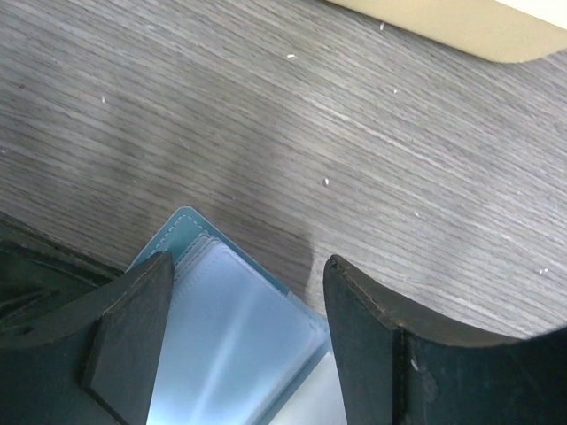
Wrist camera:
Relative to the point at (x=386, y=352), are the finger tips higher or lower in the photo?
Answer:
higher
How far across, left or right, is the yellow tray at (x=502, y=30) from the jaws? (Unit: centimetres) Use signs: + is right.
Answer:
+9.3
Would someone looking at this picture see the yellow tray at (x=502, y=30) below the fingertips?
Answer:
no
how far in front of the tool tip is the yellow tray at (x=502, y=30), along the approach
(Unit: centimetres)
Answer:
5.8
